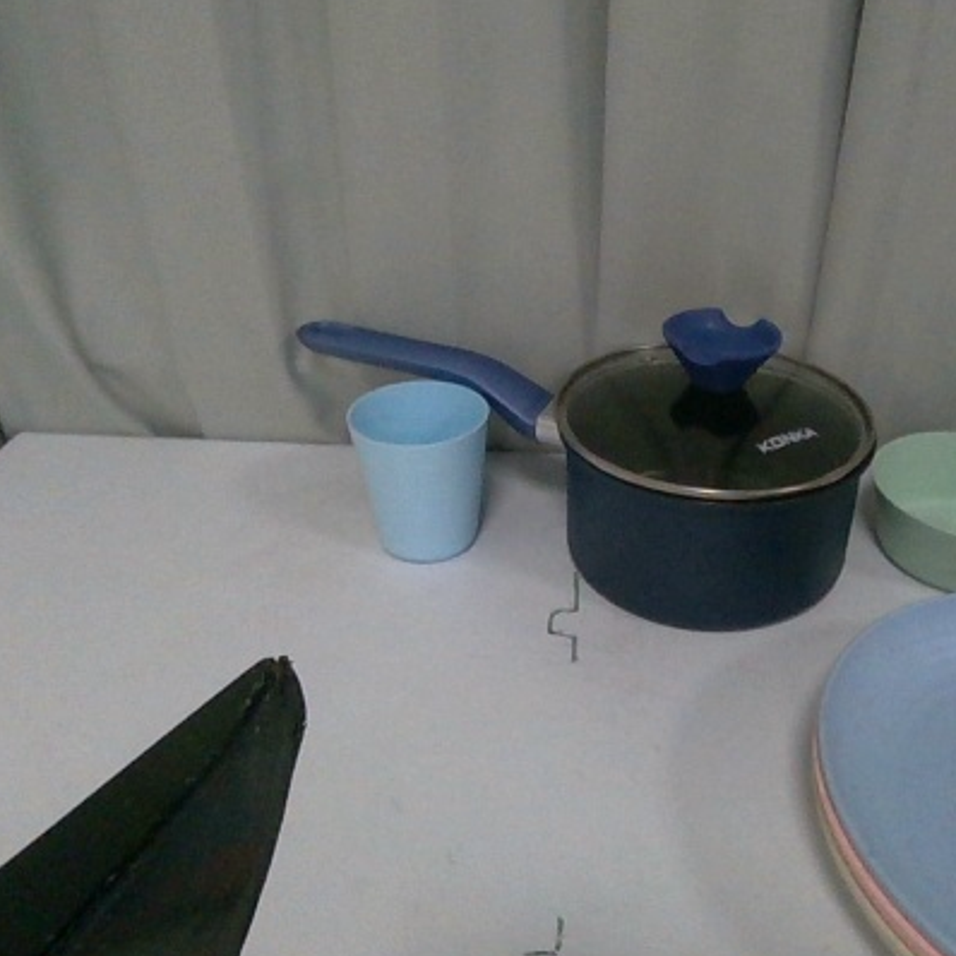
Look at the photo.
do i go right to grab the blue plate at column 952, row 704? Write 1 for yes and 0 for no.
1
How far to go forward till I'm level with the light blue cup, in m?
Approx. 0.356 meters
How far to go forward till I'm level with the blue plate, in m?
Approx. 0.250 meters
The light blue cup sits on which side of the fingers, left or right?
Left
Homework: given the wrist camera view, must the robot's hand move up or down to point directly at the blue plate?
Down
